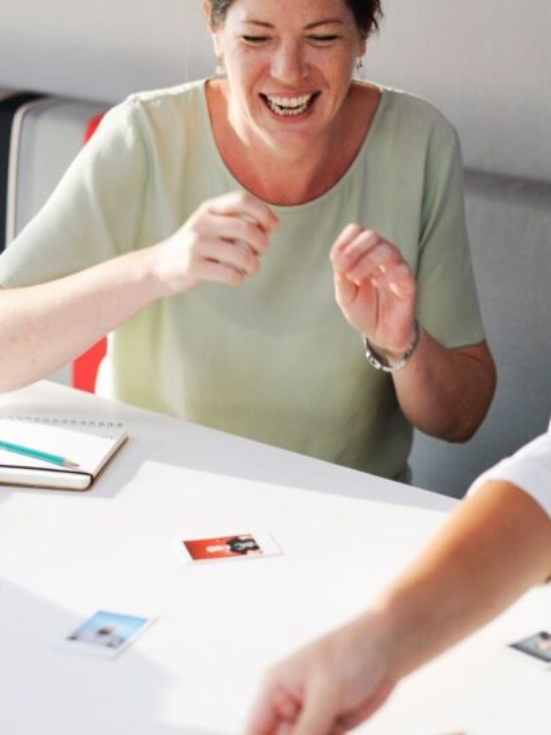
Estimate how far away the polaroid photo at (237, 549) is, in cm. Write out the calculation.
Endpoints: (184, 551), (275, 543)
Actual size ≈ 8.5 cm
Apparent size = √((275 - 184)² + (551 - 543)²) = 91 px
Focal length ≈ 1440 px
Distance from the camera = focal length × actual size / apparent size = 1440 × 8.5 / 91 = 134.5 cm
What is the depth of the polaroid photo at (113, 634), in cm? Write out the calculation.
Endpoints: (63, 645), (152, 620)
Actual size ≈ 7.5 cm
Apparent size = √((152 - 63)² + (645 - 620)²) = 92 px
Distance from the camera = focal length × actual size / apparent size = 1440 × 7.5 / 92 = 117.4 cm
